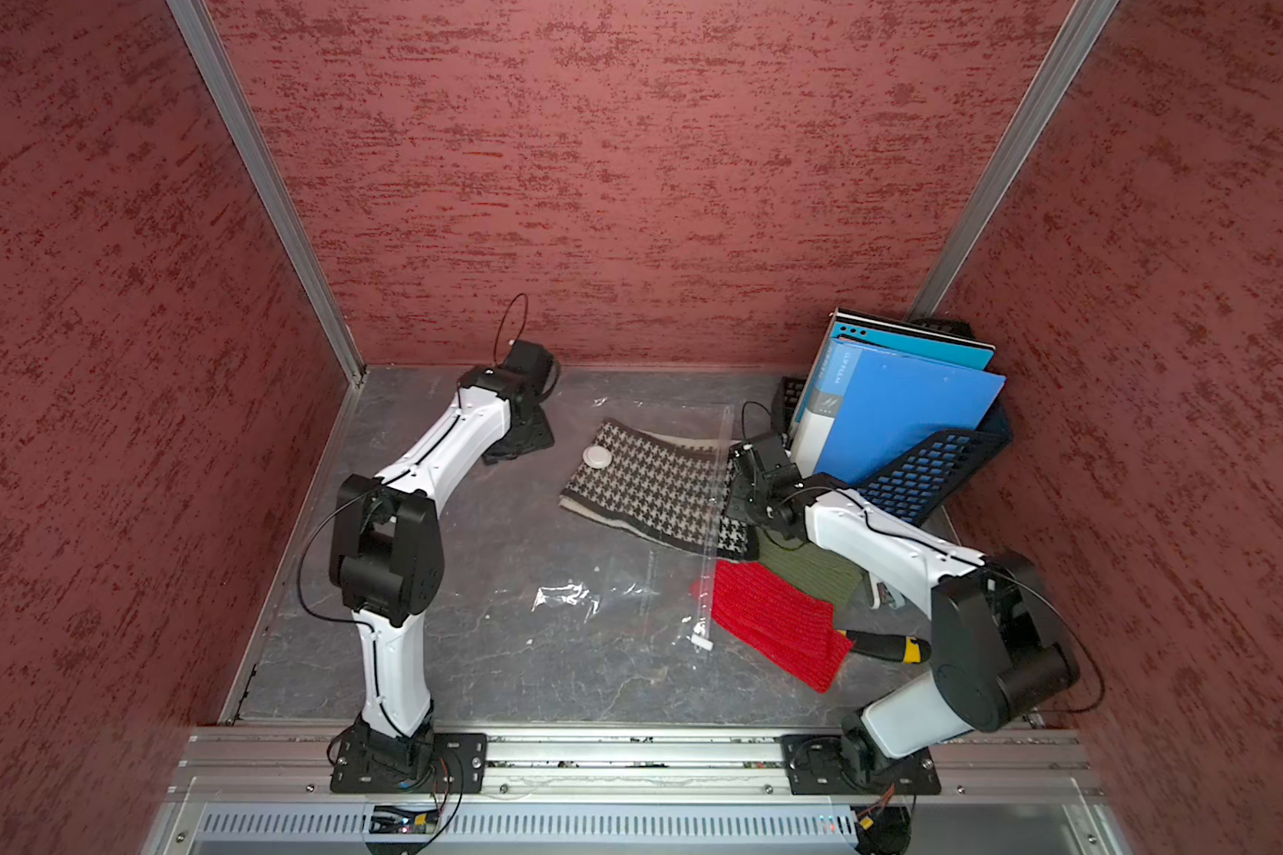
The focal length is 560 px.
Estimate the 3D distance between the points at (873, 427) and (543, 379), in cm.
54.2
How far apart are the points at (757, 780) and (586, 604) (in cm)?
33.3
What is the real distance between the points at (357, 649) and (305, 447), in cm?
42.4
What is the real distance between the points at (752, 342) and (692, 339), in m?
0.133
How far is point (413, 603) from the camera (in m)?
0.525
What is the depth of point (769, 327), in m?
1.164
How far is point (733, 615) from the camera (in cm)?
87.1
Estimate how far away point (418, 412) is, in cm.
115.6
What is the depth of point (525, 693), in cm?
81.5
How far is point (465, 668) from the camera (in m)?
0.836
